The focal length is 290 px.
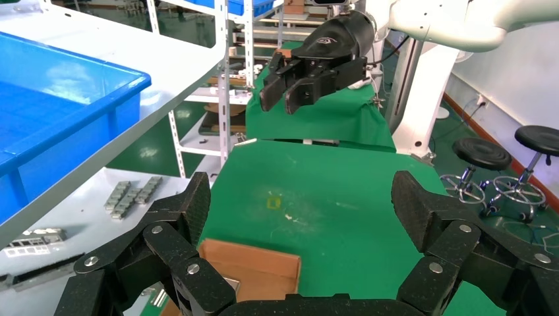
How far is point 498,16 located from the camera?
487 millimetres

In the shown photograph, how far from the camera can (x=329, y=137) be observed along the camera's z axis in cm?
141.5

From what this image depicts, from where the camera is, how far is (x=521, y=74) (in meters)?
2.41

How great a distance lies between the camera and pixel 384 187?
74.5cm

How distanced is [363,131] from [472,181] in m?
1.46

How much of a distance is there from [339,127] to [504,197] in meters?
1.50

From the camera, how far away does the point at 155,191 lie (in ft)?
2.81

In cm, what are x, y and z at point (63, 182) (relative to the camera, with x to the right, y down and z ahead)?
(-21.5, 2.1, 28.1)

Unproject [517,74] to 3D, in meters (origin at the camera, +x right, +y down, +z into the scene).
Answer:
(2.042, -0.757, 2.449)

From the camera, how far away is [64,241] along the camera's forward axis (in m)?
0.70

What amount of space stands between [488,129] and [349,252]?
2.90m

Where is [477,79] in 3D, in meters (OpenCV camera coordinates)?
(2.055, -0.852, 2.961)

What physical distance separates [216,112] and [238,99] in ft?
2.00

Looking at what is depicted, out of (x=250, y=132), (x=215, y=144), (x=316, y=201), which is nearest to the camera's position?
(x=316, y=201)

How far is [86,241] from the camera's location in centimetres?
69.8

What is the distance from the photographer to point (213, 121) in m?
1.94

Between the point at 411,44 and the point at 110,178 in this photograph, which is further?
the point at 411,44

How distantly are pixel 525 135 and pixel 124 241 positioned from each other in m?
2.25

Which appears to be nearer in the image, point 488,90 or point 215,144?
point 215,144

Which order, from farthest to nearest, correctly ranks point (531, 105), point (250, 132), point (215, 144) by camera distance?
point (531, 105)
point (215, 144)
point (250, 132)

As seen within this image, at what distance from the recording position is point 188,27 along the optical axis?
460.7cm

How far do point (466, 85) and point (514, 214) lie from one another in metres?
1.75

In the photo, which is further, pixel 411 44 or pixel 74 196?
pixel 411 44
